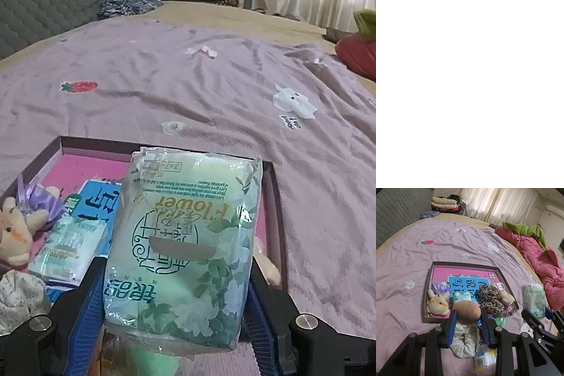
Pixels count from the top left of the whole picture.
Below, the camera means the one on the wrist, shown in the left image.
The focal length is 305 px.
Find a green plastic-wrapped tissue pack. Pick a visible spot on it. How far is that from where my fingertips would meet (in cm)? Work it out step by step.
Where the fingertips would meet: at (178, 269), depth ≈ 12.9 cm
Green plastic-wrapped tissue pack: at (187, 247), depth ≈ 10.4 cm
Ahead = object depth - fingertip depth = 10.4 - 12.9 = -2.5 cm
Right of the fingertips ≈ 0.3 cm
Down from the fingertips ≈ -1.5 cm
Total distance = sqrt(ahead^2 + right^2 + down^2) = sqrt((-2.5)^2 + 0.3^2 + (-1.5)^2) = 2.9 cm
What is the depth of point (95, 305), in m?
0.095
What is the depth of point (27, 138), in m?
0.438
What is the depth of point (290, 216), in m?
0.341
